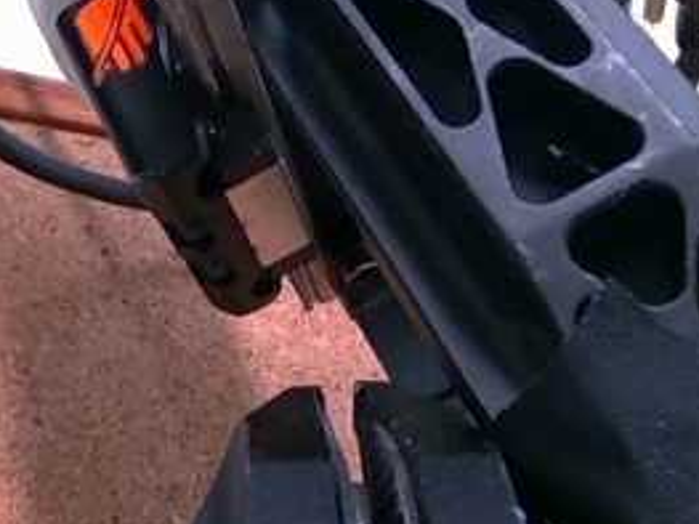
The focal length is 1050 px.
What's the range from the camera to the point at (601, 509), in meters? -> 0.074 m
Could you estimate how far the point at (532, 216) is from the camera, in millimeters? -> 81 mm
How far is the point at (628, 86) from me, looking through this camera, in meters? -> 0.087 m
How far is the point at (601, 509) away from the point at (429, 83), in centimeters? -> 4.0 cm
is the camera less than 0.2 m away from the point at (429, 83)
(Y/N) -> Y
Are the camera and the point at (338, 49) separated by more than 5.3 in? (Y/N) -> N
